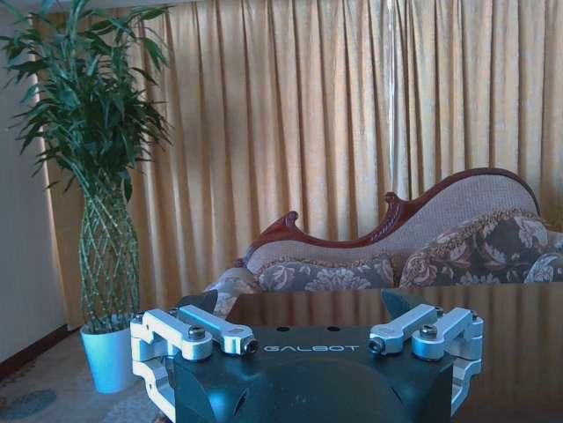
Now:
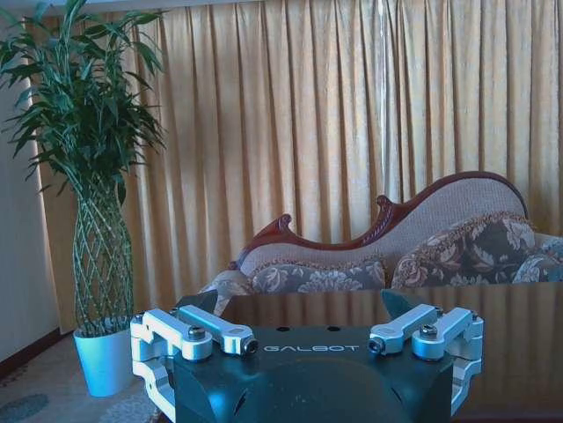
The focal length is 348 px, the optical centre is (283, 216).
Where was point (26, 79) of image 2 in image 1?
[33, 75]
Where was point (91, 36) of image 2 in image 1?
[98, 32]
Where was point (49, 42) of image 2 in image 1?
[56, 38]
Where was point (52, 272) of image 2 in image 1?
[59, 269]
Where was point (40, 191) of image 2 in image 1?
[47, 188]
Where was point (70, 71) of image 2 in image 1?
[77, 67]
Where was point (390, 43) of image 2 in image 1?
[398, 37]
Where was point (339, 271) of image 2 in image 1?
[346, 269]
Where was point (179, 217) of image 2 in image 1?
[185, 214]
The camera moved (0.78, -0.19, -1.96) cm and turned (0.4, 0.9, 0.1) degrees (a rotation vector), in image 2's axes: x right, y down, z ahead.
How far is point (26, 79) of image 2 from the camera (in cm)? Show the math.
In image 1: (33, 75)
Lens distortion: small
Corrected for the turn = (33, 75) rotated by (-0.4, -0.9, -0.1) degrees = (25, 77)
Parallax in y = 77 - 79 = -2 px, too small to triangulate
Estimated depth ≈ 234.1 cm
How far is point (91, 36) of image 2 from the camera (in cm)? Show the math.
In image 1: (98, 32)
Lens distortion: small
Corrected for the turn = (98, 32) rotated by (-0.4, -0.9, -0.1) degrees = (91, 34)
Parallax in y = 34 - 36 = -2 px, too small to triangulate
Estimated depth ≈ 193.5 cm
